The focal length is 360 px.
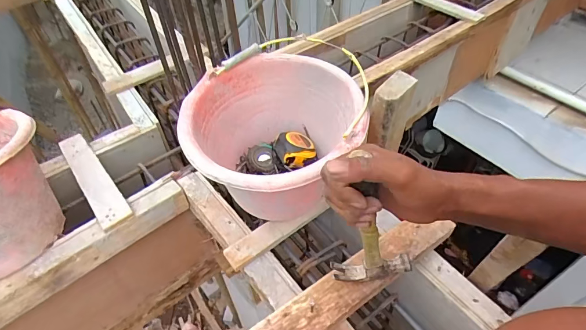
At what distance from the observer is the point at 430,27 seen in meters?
1.265

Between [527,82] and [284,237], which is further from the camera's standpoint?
[527,82]

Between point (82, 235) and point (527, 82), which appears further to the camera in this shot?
point (527, 82)

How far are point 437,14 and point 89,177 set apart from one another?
119.2 cm

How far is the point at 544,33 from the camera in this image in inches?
72.90

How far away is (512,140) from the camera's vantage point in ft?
6.616

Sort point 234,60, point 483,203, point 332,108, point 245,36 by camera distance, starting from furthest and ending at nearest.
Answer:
1. point 245,36
2. point 332,108
3. point 234,60
4. point 483,203

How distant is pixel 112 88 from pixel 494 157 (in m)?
2.020

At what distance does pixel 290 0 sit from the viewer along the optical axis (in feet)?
7.506

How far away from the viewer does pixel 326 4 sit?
2.176m

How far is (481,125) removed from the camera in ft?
6.428

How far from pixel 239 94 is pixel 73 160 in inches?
15.14

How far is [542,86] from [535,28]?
36.3 cm

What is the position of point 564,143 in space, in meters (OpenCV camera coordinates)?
(1.234, -0.096, 1.625)

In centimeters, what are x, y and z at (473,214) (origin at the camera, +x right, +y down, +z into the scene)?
(17.0, 4.7, 33.8)

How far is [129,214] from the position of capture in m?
0.652

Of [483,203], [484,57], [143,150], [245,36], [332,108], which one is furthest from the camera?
[245,36]

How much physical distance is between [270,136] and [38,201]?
1.366 ft

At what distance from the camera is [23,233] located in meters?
0.571

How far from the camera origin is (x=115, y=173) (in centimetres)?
83.0

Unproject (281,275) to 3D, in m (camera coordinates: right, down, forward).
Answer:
(-0.019, 0.187, 0.604)

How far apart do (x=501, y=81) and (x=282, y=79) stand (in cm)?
136.1

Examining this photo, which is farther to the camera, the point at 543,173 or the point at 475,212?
the point at 543,173
